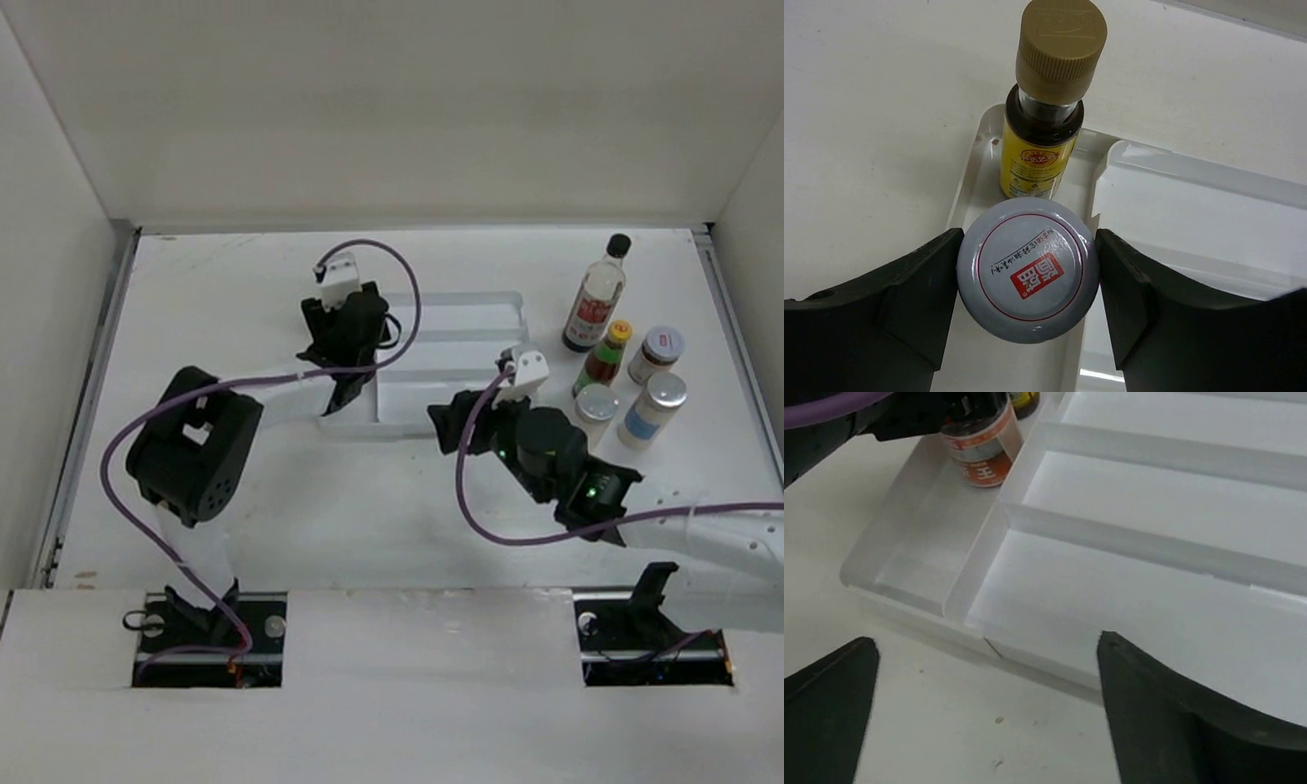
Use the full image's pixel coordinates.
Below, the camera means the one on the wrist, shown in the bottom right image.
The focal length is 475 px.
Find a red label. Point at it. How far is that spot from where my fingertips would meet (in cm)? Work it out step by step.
Where the fingertips would meet: pixel (987, 644), depth: about 14.9 cm
Red label: pixel (982, 448), depth: about 35.8 cm
Forward = object depth - fingertip depth = 35.8 - 14.9 = 20.9 cm
Right of the fingertips: about -1.0 cm
Down from the fingertips: about -12.2 cm
Total distance = sqrt(forward^2 + right^2 + down^2) = sqrt(20.9^2 + (-1.0)^2 + (-12.2)^2) = 24.2 cm
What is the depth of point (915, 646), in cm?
35.6
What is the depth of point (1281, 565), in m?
0.281
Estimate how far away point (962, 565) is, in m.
0.339
